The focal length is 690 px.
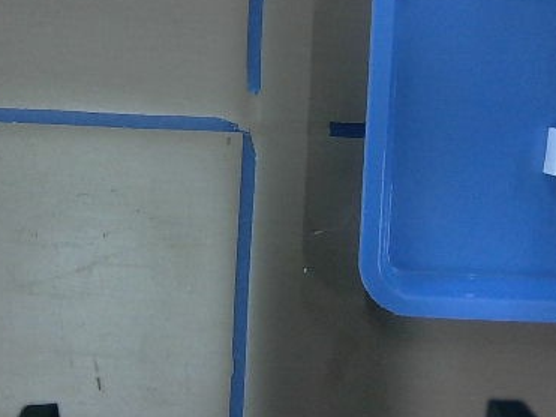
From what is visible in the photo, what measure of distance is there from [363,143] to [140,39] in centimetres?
17.5

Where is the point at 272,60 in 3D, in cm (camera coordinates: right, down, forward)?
(-0.4, -10.4, 48.5)

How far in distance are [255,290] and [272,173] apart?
86 millimetres

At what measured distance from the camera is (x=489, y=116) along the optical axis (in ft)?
1.619

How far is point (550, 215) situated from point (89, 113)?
0.336 m

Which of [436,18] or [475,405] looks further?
[475,405]

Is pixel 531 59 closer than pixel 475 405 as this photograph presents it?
Yes

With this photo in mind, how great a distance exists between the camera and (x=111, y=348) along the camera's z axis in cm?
51.4

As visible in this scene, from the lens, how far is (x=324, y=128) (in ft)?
1.619

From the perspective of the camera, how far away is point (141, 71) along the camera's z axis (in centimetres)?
48.3

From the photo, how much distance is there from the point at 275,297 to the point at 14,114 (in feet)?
0.757

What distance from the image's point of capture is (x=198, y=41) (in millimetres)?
481

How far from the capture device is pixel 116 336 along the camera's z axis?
1.681 feet

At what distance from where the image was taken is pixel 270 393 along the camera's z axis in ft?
1.716

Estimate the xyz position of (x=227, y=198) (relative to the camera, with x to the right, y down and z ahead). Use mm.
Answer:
(-37, -7, 499)

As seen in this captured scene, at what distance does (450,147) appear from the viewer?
0.496m

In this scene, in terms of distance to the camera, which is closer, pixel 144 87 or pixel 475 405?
pixel 144 87

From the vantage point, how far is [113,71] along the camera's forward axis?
1.581 feet

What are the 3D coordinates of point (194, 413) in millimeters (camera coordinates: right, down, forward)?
(-63, 151, 524)

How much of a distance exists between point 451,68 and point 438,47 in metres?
0.017

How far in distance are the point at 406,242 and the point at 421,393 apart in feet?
0.372
